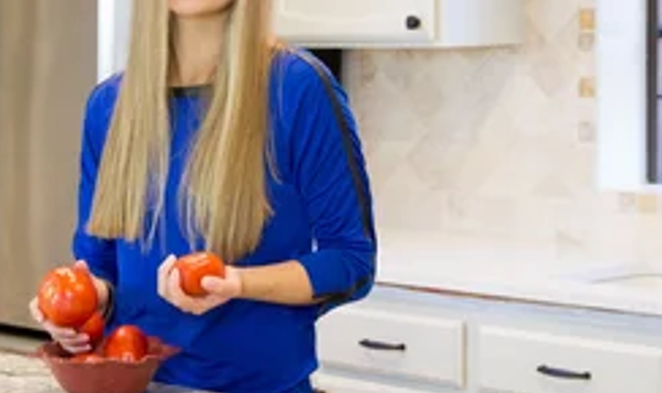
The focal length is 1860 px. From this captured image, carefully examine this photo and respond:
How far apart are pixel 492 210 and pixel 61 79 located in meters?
1.04

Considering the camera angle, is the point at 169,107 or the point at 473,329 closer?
the point at 169,107

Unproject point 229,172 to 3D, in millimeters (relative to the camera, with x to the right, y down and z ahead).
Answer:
(-130, -31, 2369)

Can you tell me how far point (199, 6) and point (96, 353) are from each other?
46 cm

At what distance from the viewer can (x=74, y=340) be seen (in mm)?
2289

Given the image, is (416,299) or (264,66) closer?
(264,66)

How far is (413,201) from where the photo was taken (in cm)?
449

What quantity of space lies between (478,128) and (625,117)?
35cm

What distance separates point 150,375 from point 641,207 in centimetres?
200

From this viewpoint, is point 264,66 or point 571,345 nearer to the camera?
point 264,66

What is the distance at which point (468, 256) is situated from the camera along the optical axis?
3.98 m

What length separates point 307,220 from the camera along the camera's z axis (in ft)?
8.02

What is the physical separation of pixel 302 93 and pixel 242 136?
0.10 m

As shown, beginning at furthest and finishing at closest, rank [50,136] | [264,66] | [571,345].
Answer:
1. [50,136]
2. [571,345]
3. [264,66]

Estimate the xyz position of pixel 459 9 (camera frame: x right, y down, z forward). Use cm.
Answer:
(28, -40, 403)

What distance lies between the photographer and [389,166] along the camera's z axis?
14.9 ft

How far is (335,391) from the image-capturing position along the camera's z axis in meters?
3.84

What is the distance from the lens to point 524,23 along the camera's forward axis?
4.23 m

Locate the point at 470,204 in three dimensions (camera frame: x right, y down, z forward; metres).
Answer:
(0.32, 0.02, 4.38)

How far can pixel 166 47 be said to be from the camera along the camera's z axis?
2404 mm

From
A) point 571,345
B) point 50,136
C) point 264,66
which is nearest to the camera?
point 264,66

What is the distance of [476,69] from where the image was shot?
434 centimetres

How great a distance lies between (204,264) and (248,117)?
9.8 inches
